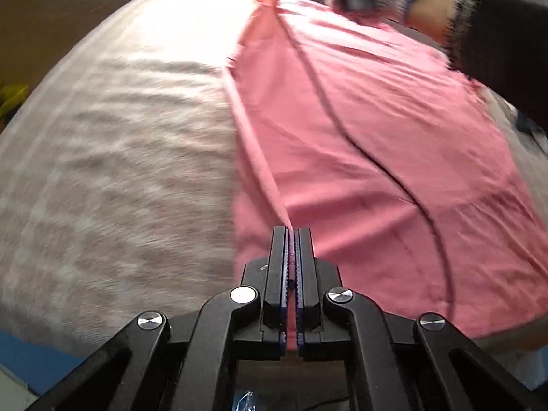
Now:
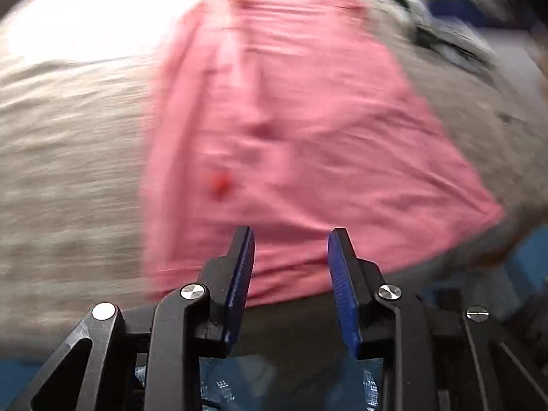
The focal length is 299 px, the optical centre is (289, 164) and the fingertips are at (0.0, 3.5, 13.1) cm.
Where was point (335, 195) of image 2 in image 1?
[466, 261]
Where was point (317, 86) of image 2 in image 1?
[453, 159]
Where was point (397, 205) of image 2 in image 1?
[507, 277]
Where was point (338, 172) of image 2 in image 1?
[470, 242]
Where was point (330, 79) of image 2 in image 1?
[464, 155]
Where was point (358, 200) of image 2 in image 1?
[482, 269]
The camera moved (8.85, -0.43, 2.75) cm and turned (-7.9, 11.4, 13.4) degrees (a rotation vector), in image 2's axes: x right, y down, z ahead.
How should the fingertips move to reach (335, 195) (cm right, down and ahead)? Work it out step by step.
In image 1: (466, 261)
Lens distortion: too large to triangulate
Estimated depth ≈ 23.1 cm
Right of the camera = (x - centre x) × depth / focal length = (335 - 289) × 23.1 / 299 = 3.6 cm
Down from the camera = (y - centre y) × depth / focal length = (195 - 164) × 23.1 / 299 = 2.4 cm
Offset = (right, down, depth) - fingertips = (3.6, 2.4, 23.1) - (0.0, 3.5, 13.1) = (3.6, -1.1, 10.0) cm
Between the fingers? no
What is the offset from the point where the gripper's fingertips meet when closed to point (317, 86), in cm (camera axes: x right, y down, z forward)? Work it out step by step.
In image 1: (453, 159)
Lens distortion: too large to triangulate
Estimated depth ≈ 31.3 cm
Right of the camera ≈ 3.0 cm
Down from the camera ≈ -8.4 cm
Offset = (right, down, depth) - fingertips = (3.0, -8.4, 31.3) - (0.0, 3.5, 13.1) = (3.0, -11.9, 18.2) cm
Between the fingers? no
